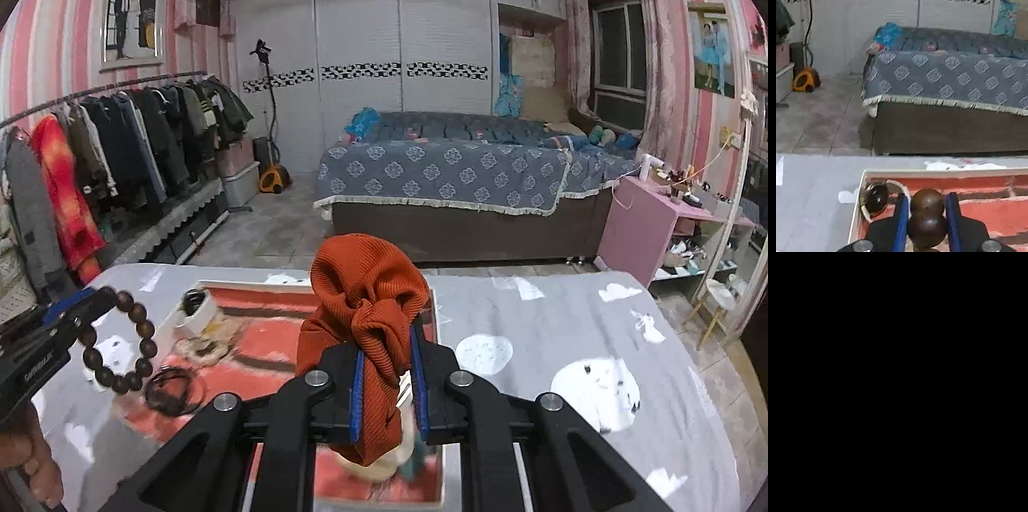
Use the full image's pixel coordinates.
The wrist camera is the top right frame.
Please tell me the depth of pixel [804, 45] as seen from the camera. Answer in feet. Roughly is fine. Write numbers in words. nine feet
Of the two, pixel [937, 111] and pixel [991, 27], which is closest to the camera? pixel [937, 111]
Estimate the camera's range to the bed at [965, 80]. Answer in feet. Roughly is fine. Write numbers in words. five feet
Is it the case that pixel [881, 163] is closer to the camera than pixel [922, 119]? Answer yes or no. yes
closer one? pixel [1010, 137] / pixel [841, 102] pixel [1010, 137]
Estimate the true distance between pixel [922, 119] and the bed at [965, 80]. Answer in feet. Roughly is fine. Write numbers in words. one foot
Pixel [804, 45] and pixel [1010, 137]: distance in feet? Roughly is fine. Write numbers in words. eight feet
